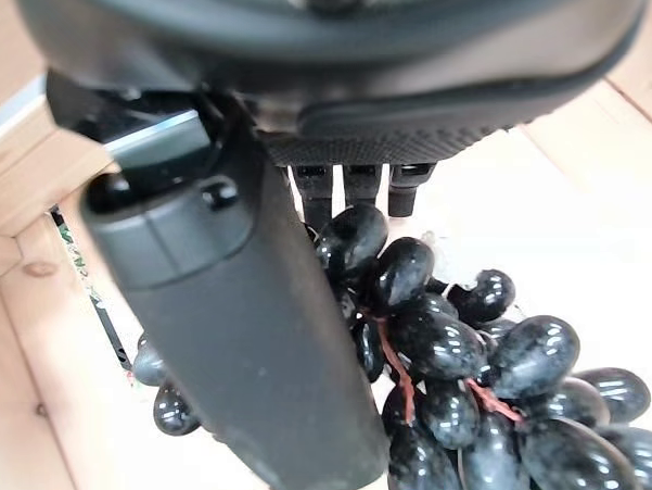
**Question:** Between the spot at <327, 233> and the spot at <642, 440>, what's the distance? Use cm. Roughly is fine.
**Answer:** Just about 10 cm.

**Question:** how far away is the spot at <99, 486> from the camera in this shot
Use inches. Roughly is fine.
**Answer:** Depth: 7 in.

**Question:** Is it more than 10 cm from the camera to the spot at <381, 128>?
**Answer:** No

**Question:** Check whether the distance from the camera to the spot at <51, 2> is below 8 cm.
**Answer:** Yes

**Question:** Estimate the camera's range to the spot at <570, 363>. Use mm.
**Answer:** Roughly 90 mm.

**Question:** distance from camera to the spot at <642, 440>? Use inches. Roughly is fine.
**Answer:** About 3 in.

